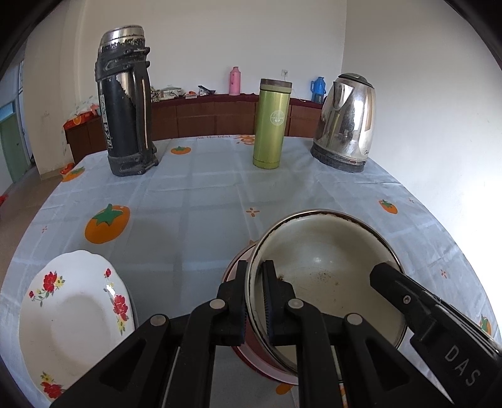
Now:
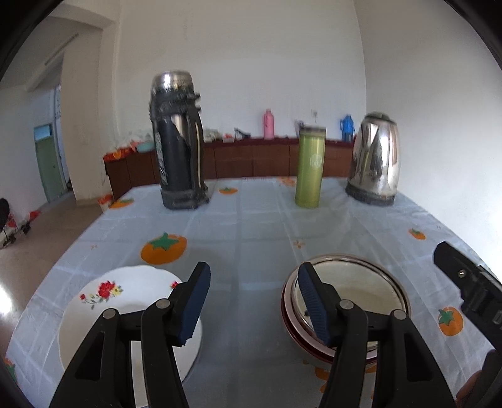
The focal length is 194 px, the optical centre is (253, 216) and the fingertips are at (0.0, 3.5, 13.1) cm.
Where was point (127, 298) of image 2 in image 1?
[68, 290]
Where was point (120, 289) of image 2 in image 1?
[62, 280]
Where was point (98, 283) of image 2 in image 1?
[42, 275]
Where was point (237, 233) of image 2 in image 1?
[184, 200]
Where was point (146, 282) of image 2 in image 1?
[83, 270]
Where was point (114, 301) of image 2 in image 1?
[59, 294]
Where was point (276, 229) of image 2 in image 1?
[228, 194]
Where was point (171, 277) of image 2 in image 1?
[104, 263]
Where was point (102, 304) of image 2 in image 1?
[49, 299]
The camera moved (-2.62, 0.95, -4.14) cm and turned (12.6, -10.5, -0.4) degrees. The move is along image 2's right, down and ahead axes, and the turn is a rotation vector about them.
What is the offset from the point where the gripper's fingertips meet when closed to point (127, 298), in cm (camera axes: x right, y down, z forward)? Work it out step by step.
Same point in image 1: (68, 290)
Lens distortion: too large to triangulate
Depth ≈ 19.0 cm
Right of the camera ≈ -15.9 cm
Down from the camera ≈ 10.5 cm
Offset = (right, down, depth) - fingertips = (-15.9, 10.5, 19.0) - (0.0, 3.5, 13.1) = (-15.9, 7.0, 5.9) cm
Between the fingers? no
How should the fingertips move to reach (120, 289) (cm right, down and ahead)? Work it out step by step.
Same point in image 1: (62, 280)
Lens distortion: too large to triangulate
Depth ≈ 18.9 cm
Right of the camera ≈ -16.9 cm
Down from the camera ≈ 9.3 cm
Offset = (right, down, depth) - fingertips = (-16.9, 9.3, 18.9) - (0.0, 3.5, 13.1) = (-16.9, 5.8, 5.8) cm
Between the fingers? no
